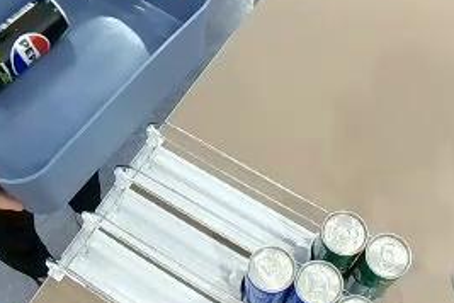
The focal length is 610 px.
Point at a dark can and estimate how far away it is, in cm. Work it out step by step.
Pixel: (271, 271)
Edge pixels: (247, 272), (289, 286)
Span in pixels = sqrt((289 - 247)^2 + (286 - 272)^2) = 44 px
Real span ≈ 4.6 cm
Depth = focal length * real span / span in pixels = 610 * 4.6 / 44 = 63.8 cm
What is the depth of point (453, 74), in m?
0.915
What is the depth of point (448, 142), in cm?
86.3
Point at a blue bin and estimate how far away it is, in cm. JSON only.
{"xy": [135, 4], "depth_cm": 67.5}
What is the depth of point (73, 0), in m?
0.677
